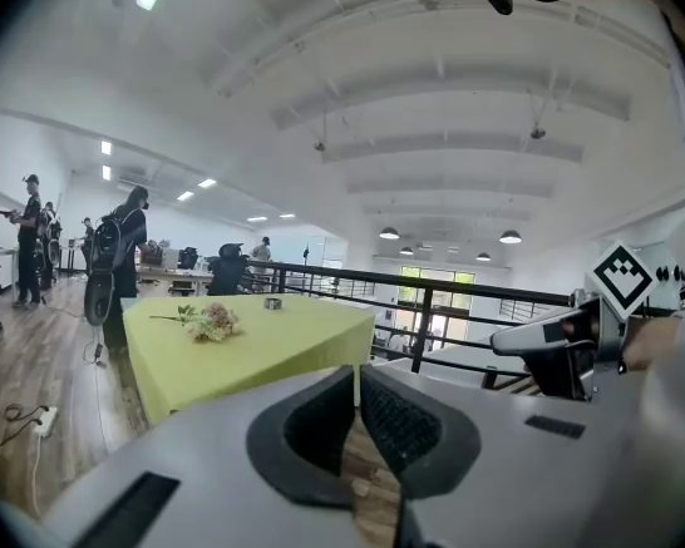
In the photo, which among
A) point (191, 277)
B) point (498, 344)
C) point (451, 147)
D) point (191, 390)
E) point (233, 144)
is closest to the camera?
point (498, 344)

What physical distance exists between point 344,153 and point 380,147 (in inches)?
32.77

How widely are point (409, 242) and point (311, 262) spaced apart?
11.440 feet

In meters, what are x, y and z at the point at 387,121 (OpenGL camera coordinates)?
(0.755, 2.730, -2.781)

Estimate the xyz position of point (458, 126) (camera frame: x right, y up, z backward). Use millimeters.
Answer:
(1991, 2619, -2481)

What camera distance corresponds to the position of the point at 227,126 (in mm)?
2219

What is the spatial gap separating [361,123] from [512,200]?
422.6cm

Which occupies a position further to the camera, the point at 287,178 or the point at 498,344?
the point at 287,178

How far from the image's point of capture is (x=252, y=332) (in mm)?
556

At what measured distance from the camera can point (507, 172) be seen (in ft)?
10.016

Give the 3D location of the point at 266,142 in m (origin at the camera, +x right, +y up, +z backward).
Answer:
(-1.379, 2.349, -2.898)

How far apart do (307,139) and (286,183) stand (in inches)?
40.00

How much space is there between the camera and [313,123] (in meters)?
3.011

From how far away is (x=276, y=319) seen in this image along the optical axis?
0.756 m

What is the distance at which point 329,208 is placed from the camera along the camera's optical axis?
497.4cm

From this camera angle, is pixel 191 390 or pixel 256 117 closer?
pixel 191 390

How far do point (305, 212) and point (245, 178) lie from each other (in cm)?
165.7

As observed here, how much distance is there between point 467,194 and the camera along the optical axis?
417.5cm

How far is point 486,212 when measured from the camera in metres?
4.559

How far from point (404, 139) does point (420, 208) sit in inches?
98.04

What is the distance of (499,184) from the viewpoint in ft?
11.588

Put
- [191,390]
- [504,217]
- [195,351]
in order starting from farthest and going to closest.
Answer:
[504,217], [195,351], [191,390]

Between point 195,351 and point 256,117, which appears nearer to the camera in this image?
point 195,351
